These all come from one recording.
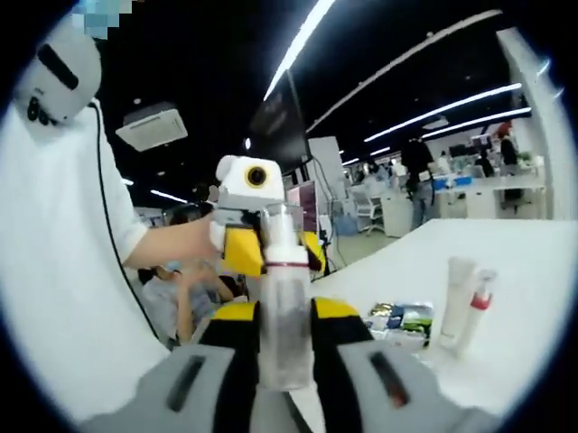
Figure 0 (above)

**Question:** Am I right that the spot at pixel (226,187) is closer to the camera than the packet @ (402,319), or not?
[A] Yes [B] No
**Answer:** A

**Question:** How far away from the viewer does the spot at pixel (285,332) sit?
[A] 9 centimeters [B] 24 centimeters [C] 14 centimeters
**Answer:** A

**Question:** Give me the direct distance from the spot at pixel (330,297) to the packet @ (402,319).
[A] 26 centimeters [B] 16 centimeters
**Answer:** A

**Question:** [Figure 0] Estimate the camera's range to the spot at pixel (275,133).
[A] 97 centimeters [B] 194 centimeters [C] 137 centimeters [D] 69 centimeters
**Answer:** D

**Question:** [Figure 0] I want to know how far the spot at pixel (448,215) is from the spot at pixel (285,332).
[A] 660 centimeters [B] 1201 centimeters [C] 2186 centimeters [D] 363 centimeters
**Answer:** D

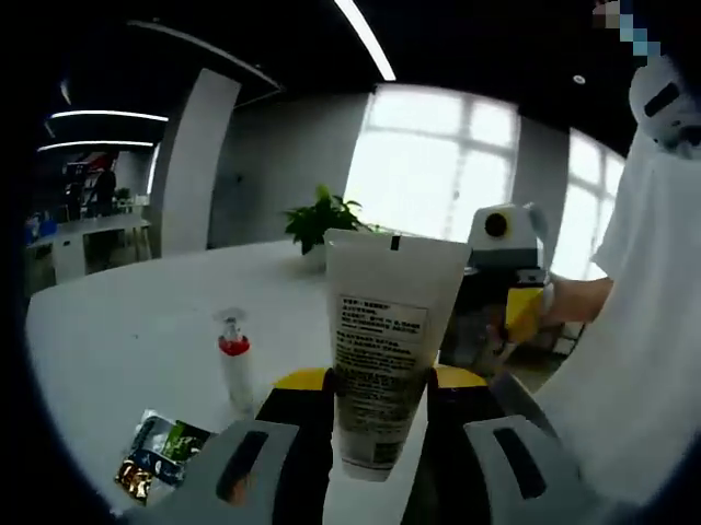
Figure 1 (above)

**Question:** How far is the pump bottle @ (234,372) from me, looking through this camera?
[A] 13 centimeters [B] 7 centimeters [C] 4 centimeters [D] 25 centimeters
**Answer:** D

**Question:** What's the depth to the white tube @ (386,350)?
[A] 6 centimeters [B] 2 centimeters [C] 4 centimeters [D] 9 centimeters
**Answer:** D

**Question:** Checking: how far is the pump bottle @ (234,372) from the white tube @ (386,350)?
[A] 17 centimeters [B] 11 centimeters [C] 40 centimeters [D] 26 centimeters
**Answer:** D

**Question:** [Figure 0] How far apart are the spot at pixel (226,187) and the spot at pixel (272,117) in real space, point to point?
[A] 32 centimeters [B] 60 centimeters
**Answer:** B

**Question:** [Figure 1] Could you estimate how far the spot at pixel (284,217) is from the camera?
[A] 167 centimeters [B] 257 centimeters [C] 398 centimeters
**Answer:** B

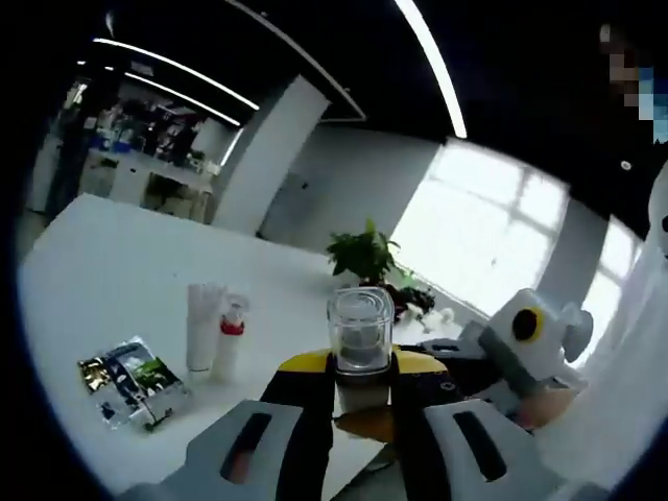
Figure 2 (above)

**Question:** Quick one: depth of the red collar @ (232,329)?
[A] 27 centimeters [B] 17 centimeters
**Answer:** A

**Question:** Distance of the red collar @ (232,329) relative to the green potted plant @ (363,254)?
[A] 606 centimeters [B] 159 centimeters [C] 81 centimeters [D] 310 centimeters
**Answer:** C

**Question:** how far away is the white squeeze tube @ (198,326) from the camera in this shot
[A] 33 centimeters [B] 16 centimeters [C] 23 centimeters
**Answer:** C

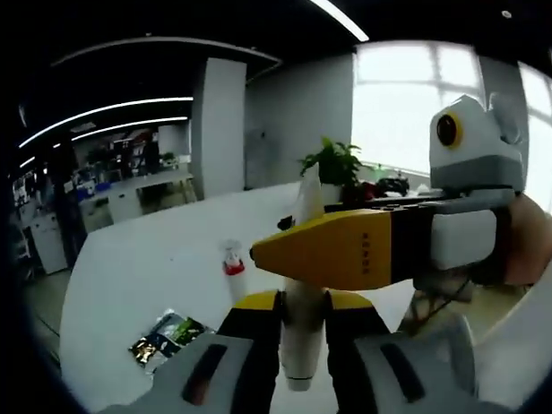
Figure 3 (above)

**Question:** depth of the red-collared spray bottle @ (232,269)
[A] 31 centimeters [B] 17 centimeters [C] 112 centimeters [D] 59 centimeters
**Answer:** A

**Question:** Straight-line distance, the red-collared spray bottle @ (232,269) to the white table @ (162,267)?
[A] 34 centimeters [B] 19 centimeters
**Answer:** A

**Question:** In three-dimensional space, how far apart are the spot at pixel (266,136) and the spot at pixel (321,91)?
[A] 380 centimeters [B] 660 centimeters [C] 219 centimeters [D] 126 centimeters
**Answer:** D

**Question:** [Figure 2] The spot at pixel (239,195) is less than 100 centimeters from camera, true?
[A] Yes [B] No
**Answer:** B

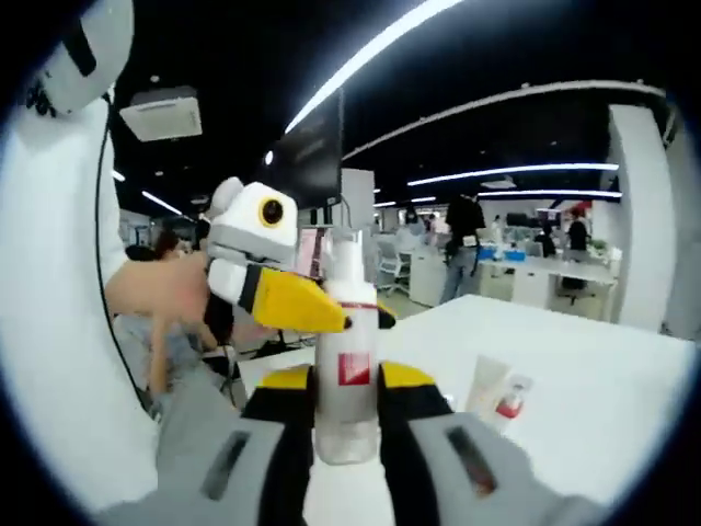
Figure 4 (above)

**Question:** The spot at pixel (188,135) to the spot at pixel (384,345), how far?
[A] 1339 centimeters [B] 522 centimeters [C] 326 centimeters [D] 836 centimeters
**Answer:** C

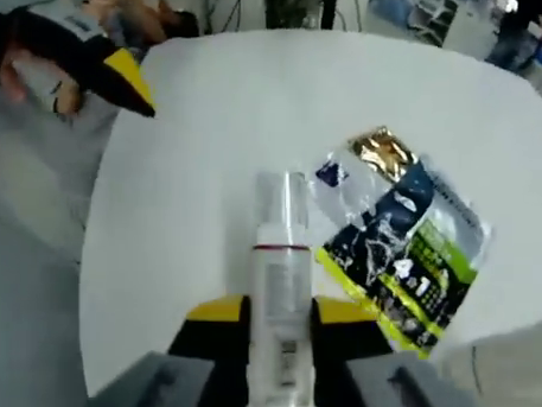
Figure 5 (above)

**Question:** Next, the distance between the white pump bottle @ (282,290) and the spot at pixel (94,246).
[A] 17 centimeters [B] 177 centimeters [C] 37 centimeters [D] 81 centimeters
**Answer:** A

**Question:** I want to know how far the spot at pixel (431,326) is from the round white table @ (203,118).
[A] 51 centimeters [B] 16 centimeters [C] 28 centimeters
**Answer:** C

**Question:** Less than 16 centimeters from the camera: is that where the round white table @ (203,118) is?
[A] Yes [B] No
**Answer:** B

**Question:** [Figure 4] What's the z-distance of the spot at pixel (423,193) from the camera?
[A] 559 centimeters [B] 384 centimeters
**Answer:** A

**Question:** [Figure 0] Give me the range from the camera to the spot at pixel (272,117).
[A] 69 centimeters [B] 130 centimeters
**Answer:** A

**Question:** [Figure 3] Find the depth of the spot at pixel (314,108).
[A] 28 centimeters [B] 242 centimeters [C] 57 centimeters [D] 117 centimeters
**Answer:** B

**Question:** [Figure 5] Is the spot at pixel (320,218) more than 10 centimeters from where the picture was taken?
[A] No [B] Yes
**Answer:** B

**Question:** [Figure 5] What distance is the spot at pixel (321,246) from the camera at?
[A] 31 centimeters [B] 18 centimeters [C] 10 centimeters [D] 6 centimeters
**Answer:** B

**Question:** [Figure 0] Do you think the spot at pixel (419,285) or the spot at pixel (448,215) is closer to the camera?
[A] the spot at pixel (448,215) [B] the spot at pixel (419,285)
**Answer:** B

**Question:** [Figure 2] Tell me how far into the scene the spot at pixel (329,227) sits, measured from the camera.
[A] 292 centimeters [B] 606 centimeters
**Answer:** A

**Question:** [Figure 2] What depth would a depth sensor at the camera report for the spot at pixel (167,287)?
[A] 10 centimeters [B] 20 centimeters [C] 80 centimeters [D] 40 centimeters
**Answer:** D

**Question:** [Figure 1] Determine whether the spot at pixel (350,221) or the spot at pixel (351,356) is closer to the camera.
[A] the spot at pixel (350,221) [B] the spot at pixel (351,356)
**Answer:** B

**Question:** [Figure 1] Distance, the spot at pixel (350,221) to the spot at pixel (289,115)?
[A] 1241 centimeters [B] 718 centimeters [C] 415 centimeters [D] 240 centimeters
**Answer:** D

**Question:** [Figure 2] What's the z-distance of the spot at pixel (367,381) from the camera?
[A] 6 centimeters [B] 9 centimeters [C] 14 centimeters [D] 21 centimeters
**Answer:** B

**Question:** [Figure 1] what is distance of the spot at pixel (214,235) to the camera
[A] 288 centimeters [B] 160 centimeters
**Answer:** A

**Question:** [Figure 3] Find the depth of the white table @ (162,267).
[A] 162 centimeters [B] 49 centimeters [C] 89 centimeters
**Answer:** B

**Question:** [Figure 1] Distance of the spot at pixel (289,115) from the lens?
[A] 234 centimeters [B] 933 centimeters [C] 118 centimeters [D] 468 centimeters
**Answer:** A

